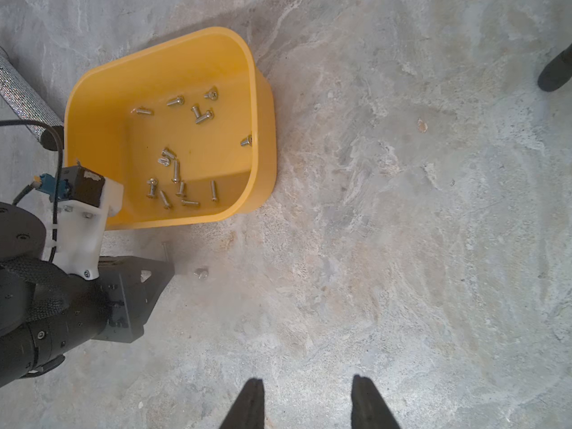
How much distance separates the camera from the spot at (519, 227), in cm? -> about 23.2 centimeters
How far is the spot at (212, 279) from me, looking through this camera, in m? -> about 0.357 meters
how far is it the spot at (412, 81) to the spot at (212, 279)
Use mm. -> about 285 millimeters
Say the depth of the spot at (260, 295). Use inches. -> about 13.0 inches
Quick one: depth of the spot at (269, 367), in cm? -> about 32.3 centimeters
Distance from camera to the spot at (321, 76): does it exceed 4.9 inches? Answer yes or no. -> yes
